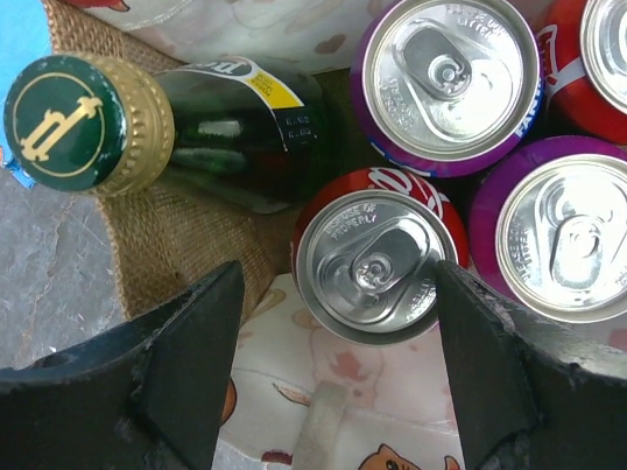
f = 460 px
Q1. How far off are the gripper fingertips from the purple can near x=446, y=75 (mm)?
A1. Distance is 70 mm.

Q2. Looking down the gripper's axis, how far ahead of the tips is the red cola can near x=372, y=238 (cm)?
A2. The red cola can near x=372, y=238 is 0.9 cm ahead.

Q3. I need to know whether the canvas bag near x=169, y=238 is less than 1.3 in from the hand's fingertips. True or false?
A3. false

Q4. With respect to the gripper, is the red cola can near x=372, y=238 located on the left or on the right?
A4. Pretty sure it's right.

